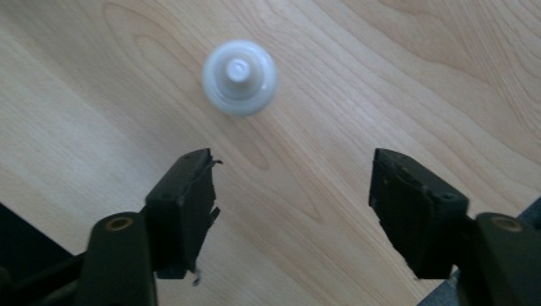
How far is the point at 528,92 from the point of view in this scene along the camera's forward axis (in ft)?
0.563

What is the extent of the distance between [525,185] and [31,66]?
0.309 metres

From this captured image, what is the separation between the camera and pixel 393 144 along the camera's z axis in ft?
0.564

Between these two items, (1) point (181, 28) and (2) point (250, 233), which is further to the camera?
(2) point (250, 233)

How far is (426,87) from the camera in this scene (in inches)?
6.54

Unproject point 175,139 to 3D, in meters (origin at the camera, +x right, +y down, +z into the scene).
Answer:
(-0.055, -0.008, 0.161)

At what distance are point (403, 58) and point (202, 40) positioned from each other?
0.381 feet

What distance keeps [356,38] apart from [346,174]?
80mm

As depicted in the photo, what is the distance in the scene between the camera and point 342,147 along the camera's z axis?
0.556 feet

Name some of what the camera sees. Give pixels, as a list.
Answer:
- small white plastic dropper bottle [240, 77]

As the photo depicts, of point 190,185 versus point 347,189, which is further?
point 347,189

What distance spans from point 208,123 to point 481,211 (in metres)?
0.189

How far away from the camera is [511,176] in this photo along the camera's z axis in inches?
7.18

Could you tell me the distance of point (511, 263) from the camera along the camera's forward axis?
5.3 centimetres

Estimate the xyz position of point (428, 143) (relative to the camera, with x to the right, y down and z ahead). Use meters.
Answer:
(0.099, -0.006, 0.173)

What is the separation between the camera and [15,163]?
0.517 feet

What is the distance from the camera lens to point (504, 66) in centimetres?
16.7

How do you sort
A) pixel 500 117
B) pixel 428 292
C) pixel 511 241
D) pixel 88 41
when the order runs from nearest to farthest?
pixel 511 241 → pixel 88 41 → pixel 500 117 → pixel 428 292
